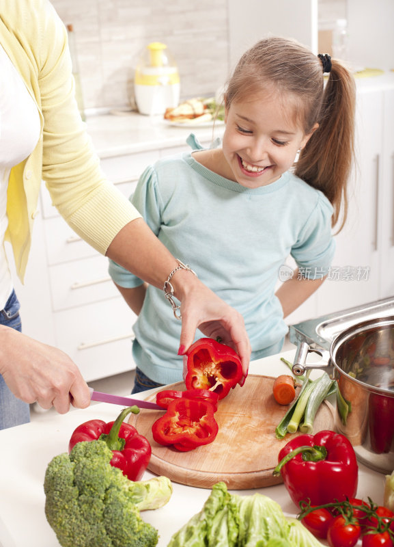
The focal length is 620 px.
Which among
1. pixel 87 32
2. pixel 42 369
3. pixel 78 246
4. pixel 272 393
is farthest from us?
pixel 87 32

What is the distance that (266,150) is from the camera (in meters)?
1.24

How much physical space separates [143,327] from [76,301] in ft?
3.53

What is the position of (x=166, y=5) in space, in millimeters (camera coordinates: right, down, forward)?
(-143, -1268, 2957)

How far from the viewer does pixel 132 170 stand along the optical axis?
95.0 inches

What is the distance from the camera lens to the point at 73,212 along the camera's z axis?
4.16 feet

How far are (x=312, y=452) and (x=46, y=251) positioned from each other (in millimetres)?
1730

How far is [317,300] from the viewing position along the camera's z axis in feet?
9.64

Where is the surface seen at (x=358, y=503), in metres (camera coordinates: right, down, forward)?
(0.20, 0.28, 0.77)

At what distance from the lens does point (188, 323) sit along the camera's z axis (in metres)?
1.09

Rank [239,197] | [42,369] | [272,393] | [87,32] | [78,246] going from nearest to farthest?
[42,369] → [272,393] → [239,197] → [78,246] → [87,32]

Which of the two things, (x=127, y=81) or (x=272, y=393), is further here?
(x=127, y=81)

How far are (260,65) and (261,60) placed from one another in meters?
0.02

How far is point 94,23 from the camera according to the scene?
112 inches

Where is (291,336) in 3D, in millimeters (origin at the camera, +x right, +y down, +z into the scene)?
(188, 124, 1237)

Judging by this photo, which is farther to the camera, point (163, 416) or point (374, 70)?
point (374, 70)

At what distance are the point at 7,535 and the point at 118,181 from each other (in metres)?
1.69

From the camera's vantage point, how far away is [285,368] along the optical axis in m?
1.22

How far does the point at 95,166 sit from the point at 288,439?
2.18 feet

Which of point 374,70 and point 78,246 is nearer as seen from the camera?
point 78,246

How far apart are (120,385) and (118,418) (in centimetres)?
185

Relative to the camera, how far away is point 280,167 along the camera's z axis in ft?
4.21

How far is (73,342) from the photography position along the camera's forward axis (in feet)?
8.30
